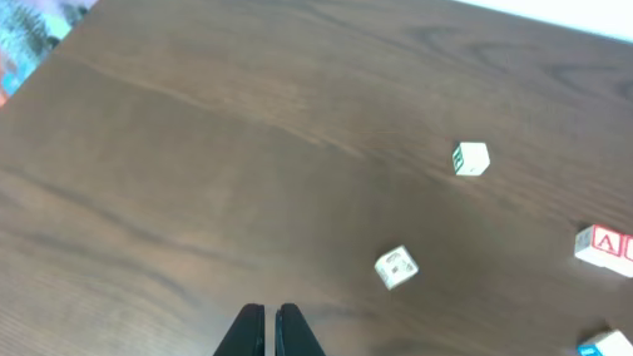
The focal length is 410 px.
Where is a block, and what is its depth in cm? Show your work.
Pixel: (396, 267)
Endpoints: (380, 277), (412, 257)
Size in pixels = √((412 - 380)² + (277 - 257)²) = 38 px
Actual size ≈ 4.0 cm
Distance = focal length · actual size / size in pixels = 410 · 4.0 / 38 = 43.2 cm
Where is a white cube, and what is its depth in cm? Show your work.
Pixel: (471, 158)
Endpoints: (471, 142), (471, 174)
Size in pixels = 174 - 142 = 32 px
Actual size ≈ 4.0 cm
Distance = focal length · actual size / size in pixels = 410 · 4.0 / 32 = 51.2 cm
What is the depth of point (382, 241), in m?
0.469
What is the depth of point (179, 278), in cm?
45.5
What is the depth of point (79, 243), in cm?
47.7
